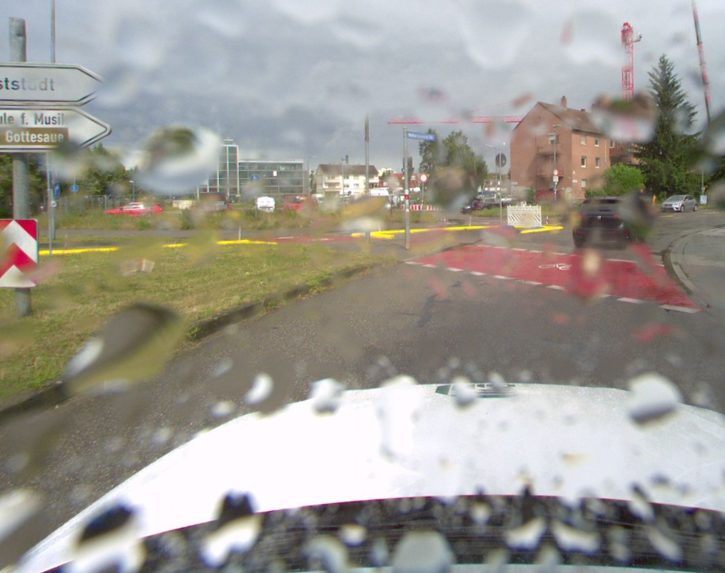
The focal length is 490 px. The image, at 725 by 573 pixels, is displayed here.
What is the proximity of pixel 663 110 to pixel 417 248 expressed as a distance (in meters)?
54.3

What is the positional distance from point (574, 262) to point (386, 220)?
734 inches

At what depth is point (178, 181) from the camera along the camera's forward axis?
6.48 metres

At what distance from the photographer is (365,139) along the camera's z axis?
1608cm

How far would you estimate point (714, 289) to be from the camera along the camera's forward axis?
7.11 meters

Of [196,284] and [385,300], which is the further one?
[196,284]

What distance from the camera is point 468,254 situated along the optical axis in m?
13.1

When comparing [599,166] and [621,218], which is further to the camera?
[599,166]

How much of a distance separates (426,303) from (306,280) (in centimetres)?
237

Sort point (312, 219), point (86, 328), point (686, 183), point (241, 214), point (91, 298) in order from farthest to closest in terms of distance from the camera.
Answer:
1. point (686, 183)
2. point (241, 214)
3. point (312, 219)
4. point (91, 298)
5. point (86, 328)

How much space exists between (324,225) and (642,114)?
4654 cm

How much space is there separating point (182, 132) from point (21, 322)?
2.79m

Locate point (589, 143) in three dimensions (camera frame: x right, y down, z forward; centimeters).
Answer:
(2779, -1691, 5401)

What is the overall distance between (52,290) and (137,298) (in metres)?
0.90

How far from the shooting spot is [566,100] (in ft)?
187

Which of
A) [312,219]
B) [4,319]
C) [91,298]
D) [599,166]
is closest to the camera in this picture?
[4,319]

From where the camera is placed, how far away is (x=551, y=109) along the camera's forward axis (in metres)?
54.2

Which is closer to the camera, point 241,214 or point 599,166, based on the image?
point 241,214

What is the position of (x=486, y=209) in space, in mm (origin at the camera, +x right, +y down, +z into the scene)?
(10902, -6477, 41398)

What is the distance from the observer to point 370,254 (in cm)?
1285

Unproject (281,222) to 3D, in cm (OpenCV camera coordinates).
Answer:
(-395, -333, 2635)

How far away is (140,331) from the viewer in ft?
18.8

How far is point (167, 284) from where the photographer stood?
28.6ft
